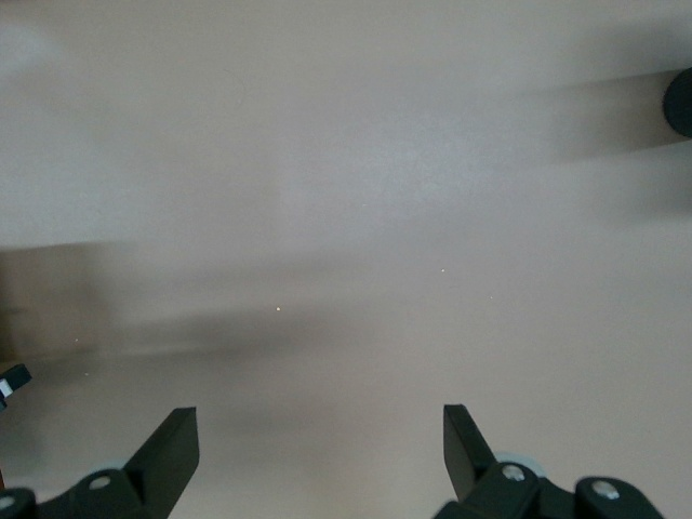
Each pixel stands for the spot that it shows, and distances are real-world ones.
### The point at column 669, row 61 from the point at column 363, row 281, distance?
51 centimetres

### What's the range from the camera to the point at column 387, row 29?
56 centimetres

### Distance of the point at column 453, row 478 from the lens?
14 centimetres

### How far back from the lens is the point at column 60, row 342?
63 centimetres

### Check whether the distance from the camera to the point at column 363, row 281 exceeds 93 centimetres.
nope

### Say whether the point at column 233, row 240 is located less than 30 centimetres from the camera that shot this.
nope

